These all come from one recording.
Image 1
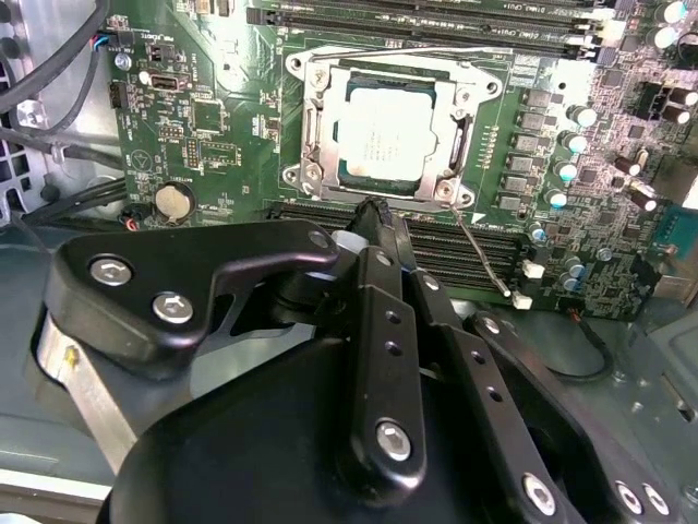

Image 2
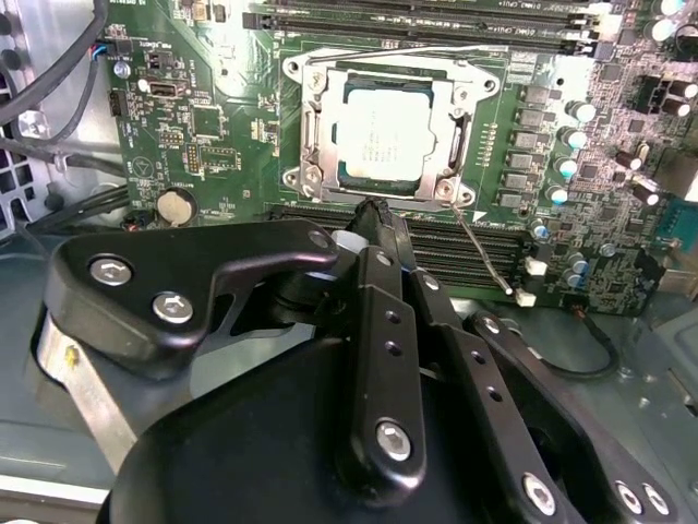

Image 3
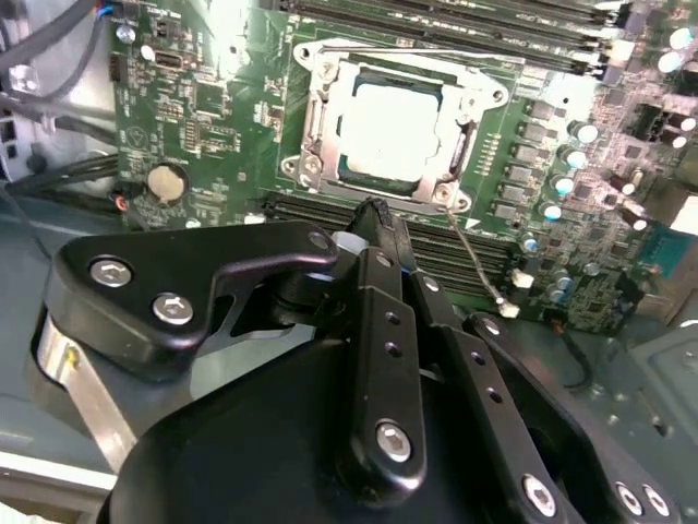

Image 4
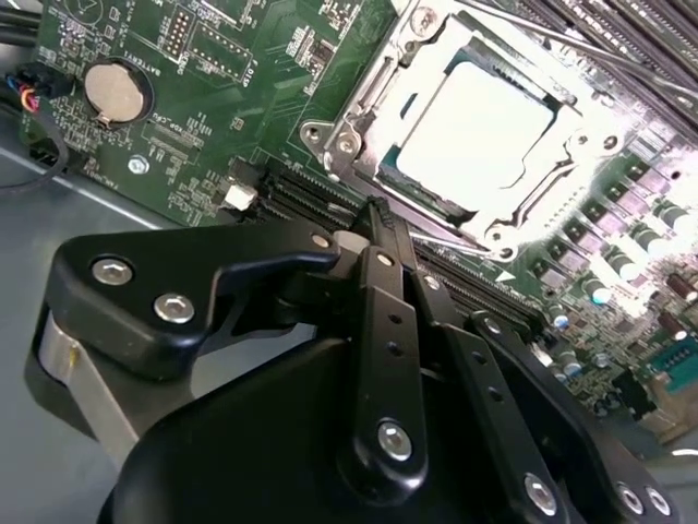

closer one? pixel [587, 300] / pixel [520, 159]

Pixel [520, 159]

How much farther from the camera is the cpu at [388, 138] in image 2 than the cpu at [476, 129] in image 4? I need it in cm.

6.3 centimeters

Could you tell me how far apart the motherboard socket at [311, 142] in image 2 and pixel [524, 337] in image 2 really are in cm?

~15.5 centimeters

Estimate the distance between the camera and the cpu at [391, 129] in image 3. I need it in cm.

~21.0 centimeters

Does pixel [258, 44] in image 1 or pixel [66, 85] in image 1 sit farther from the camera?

Pixel [66, 85] in image 1

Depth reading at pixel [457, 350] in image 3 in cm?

~9.5 centimeters

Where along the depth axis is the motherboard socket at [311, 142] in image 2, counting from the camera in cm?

~22.1 centimeters

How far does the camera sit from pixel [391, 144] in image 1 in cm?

~21.5 centimeters

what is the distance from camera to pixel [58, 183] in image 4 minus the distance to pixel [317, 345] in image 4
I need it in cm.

~7.6 centimeters

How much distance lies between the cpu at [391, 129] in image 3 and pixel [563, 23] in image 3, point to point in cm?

~8.7 centimeters

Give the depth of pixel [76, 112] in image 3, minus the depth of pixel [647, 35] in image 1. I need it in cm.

5.9 centimeters

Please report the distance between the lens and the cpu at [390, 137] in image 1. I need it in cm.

~21.3 centimeters

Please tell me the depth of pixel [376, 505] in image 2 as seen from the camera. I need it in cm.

~6.3 centimeters

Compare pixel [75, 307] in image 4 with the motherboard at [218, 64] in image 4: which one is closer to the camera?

Pixel [75, 307] in image 4

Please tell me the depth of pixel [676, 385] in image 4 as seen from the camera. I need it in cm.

~20.8 centimeters

